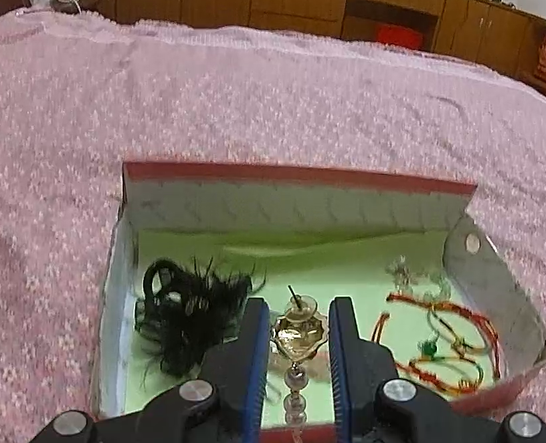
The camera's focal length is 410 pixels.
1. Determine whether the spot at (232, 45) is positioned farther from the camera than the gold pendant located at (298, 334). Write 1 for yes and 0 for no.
1
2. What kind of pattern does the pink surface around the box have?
Speckled pink and white
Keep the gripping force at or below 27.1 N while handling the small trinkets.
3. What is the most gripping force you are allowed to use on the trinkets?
I may use at most 27.1 N of gripping force.
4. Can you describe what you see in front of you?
An open box with a pale green bottom sits on a pink surface, holding a dark frizzy clump on the left and a red cord with a green bead on the right. A shiny gold-colored ornament with beads hanging below it is between my black gripper fingers. Brown wooden furniture is visible in the background.
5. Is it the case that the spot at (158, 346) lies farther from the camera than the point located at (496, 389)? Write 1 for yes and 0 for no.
1
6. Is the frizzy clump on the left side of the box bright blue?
No, it's black.
